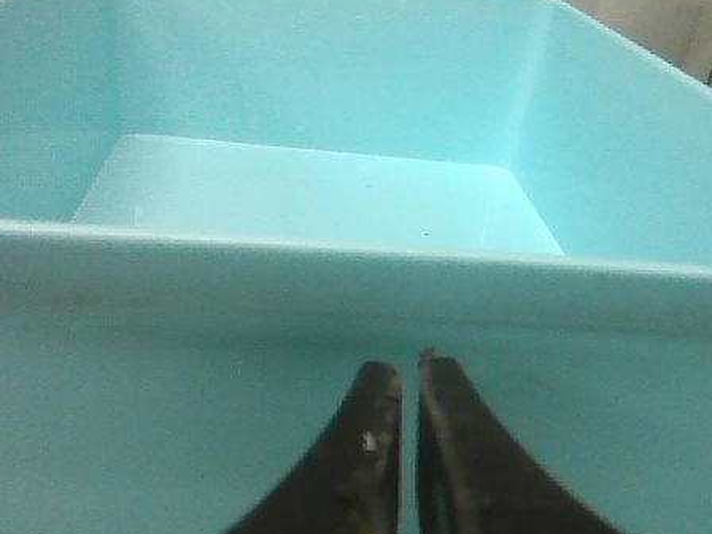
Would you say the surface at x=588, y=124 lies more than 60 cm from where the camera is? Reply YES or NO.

NO

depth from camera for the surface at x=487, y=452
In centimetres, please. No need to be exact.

8 cm

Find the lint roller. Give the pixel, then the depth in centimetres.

This image doesn't seem to have a lint roller in it.

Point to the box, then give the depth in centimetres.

x=264, y=399, 15 cm

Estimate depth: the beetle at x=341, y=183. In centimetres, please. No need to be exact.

This photo doesn't show any beetle.

